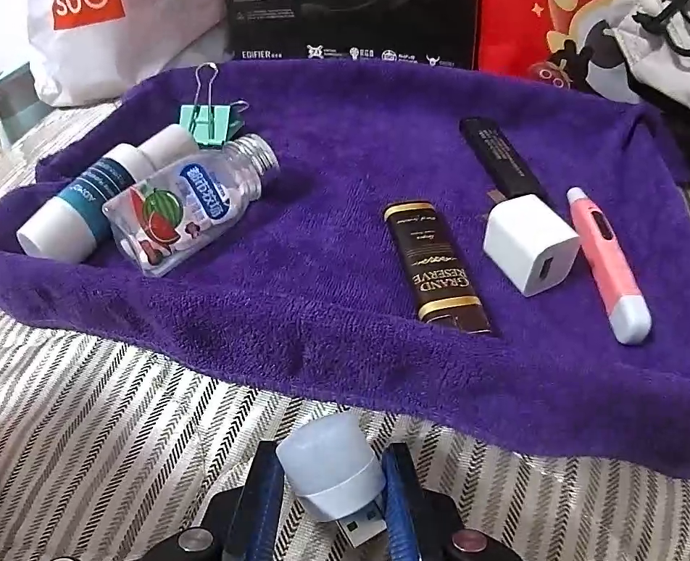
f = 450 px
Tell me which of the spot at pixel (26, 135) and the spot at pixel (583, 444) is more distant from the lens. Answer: the spot at pixel (26, 135)
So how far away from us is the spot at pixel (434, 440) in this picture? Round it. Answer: 5 inches
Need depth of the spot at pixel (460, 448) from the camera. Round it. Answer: 5 inches
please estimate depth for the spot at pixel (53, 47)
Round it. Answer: 12 inches
